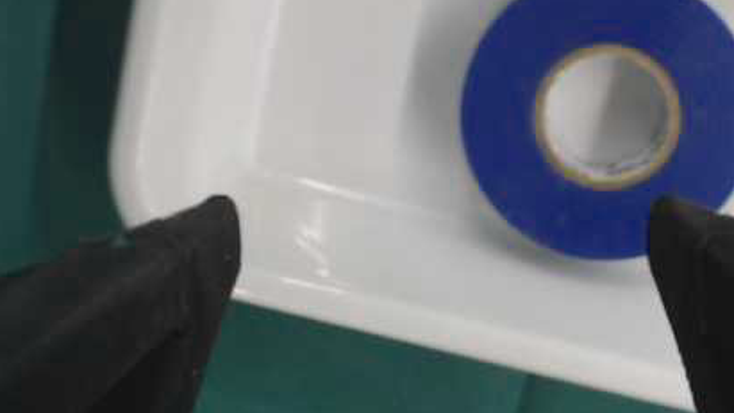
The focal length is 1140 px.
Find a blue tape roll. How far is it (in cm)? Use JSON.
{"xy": [634, 11], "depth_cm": 28.1}
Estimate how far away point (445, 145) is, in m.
0.310
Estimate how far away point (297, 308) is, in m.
0.274
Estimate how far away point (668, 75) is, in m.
0.284
